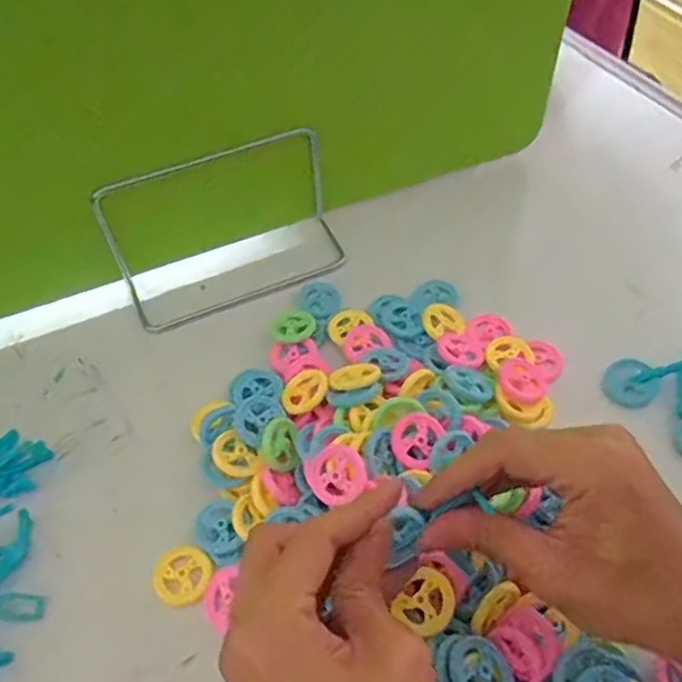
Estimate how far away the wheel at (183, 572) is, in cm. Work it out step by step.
Opposite edges: (152, 575), (212, 575)
Actual span ≈ 3.1 cm
Span in the image = 212 − 152 = 60 px
Focal length ≈ 670 px
Distance from the camera = focal length × actual span ÷ span in the image = 670 × 3.1 ÷ 60 = 34.6 cm
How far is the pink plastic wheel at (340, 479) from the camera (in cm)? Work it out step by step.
Opposite edges: (311, 490), (362, 458)
Actual span ≈ 3.0 cm
Span in the image = √((362 − 311)² + (490 − 458)²) = 60 px
Distance from the camera = focal length × actual span ÷ span in the image = 670 × 3.0 ÷ 60 = 33.5 cm
